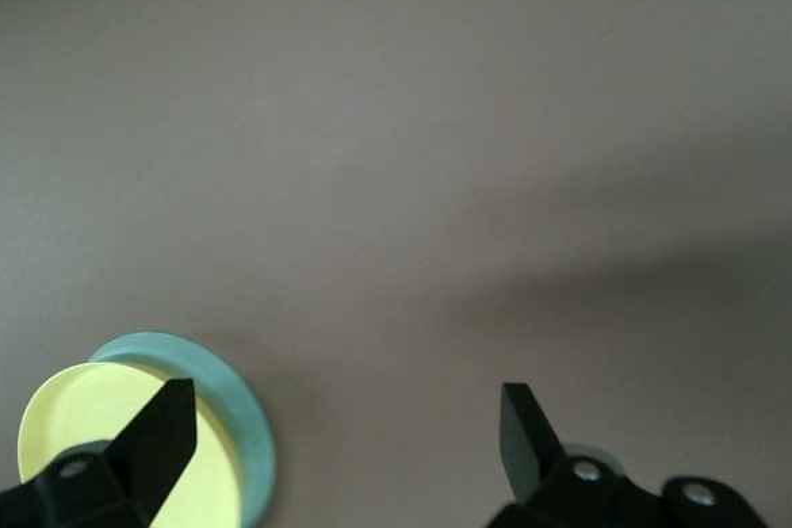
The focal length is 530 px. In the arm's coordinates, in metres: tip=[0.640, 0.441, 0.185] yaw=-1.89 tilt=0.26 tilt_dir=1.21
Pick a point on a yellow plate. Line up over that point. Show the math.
Yellow plate: at (90, 400)
Going straight down, the gripper lands at: (440, 270)
Error right in the picture ≈ -0.238 m
Error up in the picture ≈ -0.093 m
Picture right, in the arm's axes = (cos(yaw), sin(yaw)) = (cos(-1.89), sin(-1.89)) = (-0.314, -0.949)
Picture up, in the arm's axes = (-sin(yaw), cos(yaw)) = (0.949, -0.314)
Move = error right × picture right + error up × picture up = -0.238 × (-0.314, -0.949) + (-0.093) × (0.949, -0.314) = (-0.014, 0.255) m
New position = tip + move = (0.640, 0.441) + (-0.014, 0.255) = (0.626, 0.696) m
Distance to move = √((-0.014)² + 0.255²) = 0.255 m
Already lined up (within 0.02 m)? 0.255 ≥ 0.02, so no
